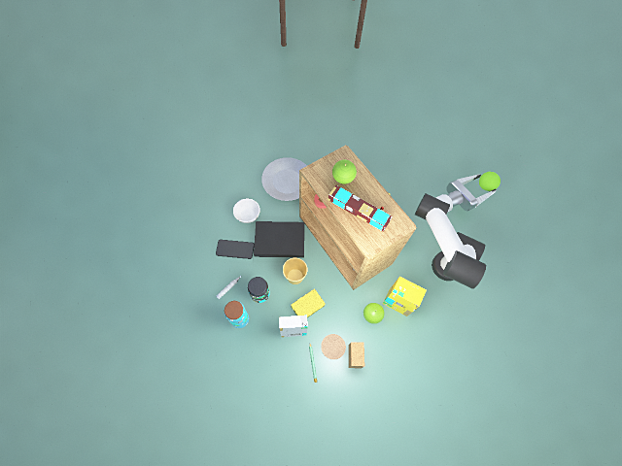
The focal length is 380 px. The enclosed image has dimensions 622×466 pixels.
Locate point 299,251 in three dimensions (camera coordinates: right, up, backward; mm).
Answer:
(-43, -73, -1477)

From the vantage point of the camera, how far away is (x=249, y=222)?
1519mm

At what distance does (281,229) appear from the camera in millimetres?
1514

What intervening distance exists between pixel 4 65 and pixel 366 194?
191.8 centimetres

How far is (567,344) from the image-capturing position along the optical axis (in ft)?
4.568

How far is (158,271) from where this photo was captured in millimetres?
1457

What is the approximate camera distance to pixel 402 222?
1.195 meters

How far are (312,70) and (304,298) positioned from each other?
1174 millimetres

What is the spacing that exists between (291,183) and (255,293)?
1.742 ft

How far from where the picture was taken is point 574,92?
75.07 inches

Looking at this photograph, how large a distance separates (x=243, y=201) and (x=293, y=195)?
21.0 centimetres

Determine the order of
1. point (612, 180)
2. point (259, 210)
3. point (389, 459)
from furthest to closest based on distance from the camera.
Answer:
1. point (612, 180)
2. point (259, 210)
3. point (389, 459)

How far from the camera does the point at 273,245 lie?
148.5 cm

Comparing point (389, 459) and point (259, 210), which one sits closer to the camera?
point (389, 459)

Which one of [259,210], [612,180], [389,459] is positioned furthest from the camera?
[612,180]

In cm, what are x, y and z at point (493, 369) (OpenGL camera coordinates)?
(64.3, -48.2, -134.8)

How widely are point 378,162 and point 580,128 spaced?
100.4 centimetres

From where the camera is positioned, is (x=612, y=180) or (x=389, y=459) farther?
(x=612, y=180)

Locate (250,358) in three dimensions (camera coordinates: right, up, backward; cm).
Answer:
(-21.3, -44.1, -133.6)

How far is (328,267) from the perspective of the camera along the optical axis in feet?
4.871

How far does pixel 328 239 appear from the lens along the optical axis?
1520mm

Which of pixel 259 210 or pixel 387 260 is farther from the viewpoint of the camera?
pixel 259 210

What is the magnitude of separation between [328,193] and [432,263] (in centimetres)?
54.9
